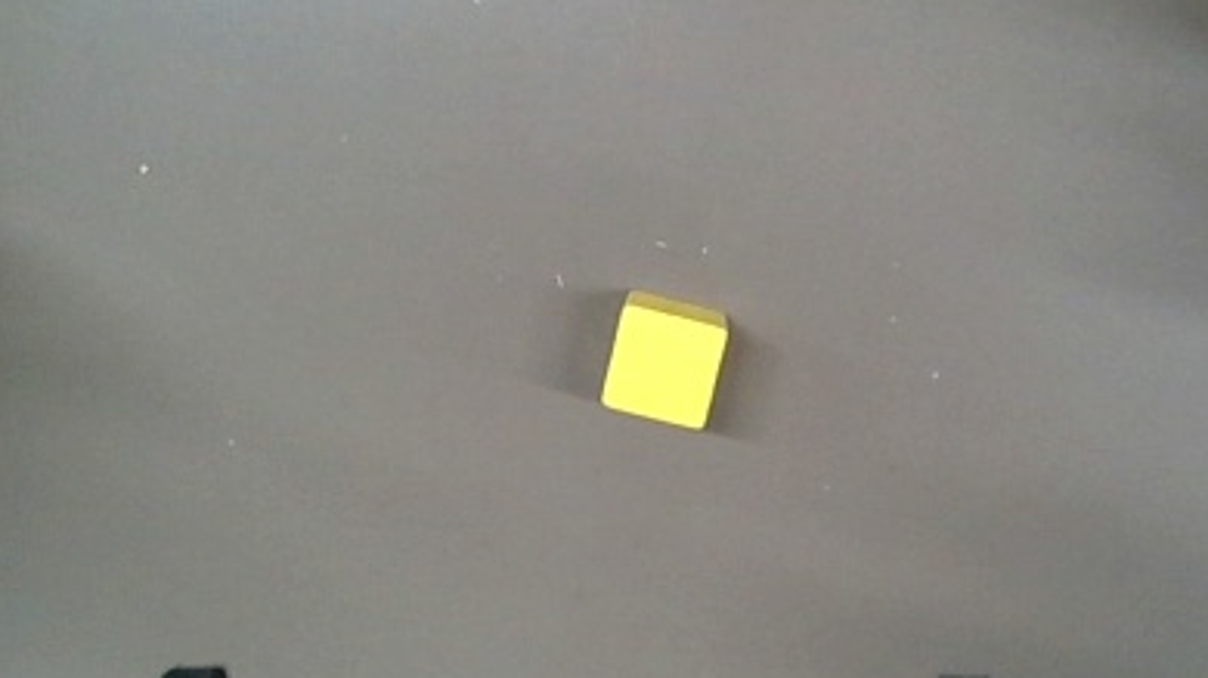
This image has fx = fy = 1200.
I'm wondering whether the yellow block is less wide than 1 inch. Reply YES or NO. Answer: NO
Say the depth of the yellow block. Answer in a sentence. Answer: It's 21.8 inches away.
